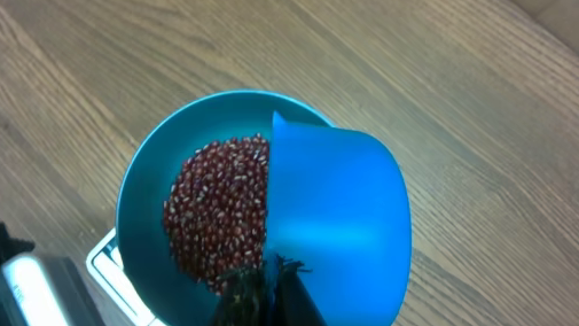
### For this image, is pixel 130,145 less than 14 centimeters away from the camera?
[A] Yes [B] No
B

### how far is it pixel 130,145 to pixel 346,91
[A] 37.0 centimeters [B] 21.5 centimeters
B

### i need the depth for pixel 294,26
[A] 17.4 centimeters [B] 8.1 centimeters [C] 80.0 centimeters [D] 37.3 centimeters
D

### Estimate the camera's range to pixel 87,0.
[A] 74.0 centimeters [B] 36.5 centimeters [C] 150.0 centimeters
B

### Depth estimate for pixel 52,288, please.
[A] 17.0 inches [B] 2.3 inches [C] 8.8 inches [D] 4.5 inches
D

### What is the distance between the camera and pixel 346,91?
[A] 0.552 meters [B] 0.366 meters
B

